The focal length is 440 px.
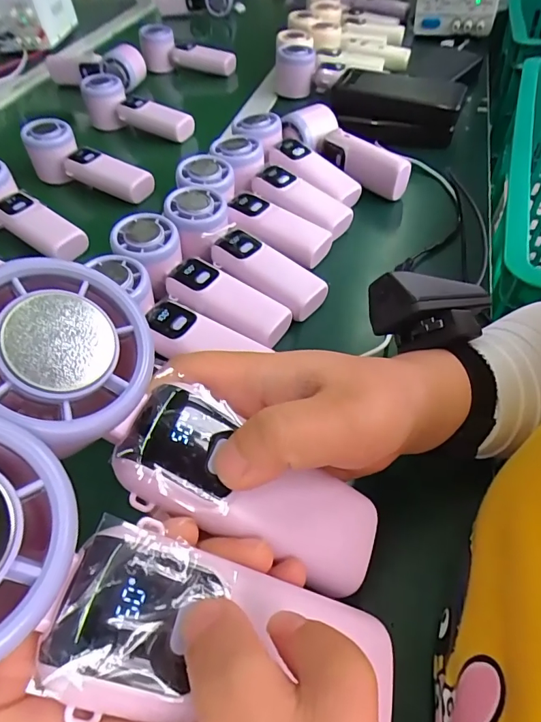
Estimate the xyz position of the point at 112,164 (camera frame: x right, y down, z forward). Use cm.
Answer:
(-18.6, -23.1, 52.2)

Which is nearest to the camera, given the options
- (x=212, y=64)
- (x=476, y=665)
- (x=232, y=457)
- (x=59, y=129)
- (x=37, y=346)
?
(x=37, y=346)

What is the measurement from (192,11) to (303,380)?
1214mm

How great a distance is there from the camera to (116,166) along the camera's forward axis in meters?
0.521

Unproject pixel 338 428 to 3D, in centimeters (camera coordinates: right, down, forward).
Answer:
(2.3, 2.3, 14.9)

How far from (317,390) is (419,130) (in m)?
0.488

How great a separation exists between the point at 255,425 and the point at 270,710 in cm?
7.4

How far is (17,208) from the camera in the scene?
0.456 m

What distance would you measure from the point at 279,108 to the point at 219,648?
0.759m

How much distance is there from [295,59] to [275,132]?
0.237 meters

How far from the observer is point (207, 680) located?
96 millimetres

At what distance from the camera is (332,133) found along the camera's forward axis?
484 mm

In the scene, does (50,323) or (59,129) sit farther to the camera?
(59,129)

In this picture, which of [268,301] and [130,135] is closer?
[268,301]

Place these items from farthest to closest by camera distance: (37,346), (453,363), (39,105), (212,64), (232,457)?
(39,105), (212,64), (453,363), (232,457), (37,346)

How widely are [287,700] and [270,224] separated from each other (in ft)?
1.226

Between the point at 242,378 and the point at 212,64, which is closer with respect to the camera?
the point at 242,378

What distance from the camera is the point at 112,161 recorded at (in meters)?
0.524

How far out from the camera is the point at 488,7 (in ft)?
2.299

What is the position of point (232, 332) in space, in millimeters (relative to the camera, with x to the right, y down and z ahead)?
(-29, -22, 336)

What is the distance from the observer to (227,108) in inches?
31.21

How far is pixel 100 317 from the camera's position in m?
0.133

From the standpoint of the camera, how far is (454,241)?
43.2 cm
